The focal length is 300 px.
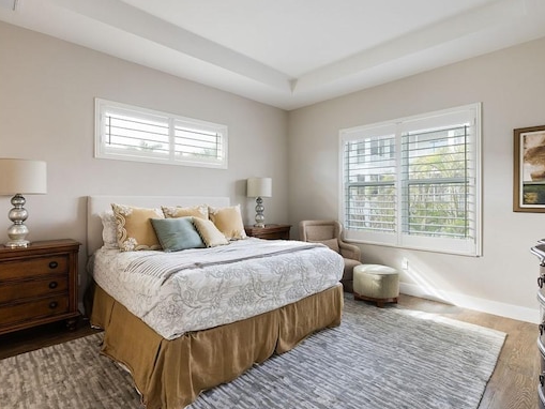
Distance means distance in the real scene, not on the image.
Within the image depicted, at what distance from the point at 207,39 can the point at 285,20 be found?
3.07ft

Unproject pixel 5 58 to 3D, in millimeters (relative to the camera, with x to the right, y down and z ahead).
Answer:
(-2386, -1304, 2663)

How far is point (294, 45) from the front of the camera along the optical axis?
3.53 m

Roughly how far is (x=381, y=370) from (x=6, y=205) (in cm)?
342

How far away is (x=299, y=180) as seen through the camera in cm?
520

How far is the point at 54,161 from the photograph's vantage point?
9.54 ft

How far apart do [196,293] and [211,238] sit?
3.95 feet

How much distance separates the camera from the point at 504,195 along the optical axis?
3246 millimetres

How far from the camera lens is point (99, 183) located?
3.20m

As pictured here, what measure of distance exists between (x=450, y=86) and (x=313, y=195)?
232 centimetres

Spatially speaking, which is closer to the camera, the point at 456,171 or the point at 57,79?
the point at 57,79

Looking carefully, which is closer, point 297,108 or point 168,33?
point 168,33

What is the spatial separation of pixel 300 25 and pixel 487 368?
3374 millimetres

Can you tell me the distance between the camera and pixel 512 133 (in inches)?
126

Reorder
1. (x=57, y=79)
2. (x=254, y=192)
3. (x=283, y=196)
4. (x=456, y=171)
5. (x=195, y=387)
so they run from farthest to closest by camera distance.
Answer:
1. (x=283, y=196)
2. (x=254, y=192)
3. (x=456, y=171)
4. (x=57, y=79)
5. (x=195, y=387)

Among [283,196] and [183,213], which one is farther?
[283,196]

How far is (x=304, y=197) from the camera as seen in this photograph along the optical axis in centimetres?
512

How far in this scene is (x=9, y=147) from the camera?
267 cm

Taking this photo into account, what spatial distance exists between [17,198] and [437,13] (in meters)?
4.15

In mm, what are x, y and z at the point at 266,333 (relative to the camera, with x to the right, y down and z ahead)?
(-52, 966, 2253)

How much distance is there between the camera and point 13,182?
2370mm

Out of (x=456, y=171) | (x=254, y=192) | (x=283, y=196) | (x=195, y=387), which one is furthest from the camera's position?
(x=283, y=196)

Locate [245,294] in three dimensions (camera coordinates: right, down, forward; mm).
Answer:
(-187, 622, 2067)
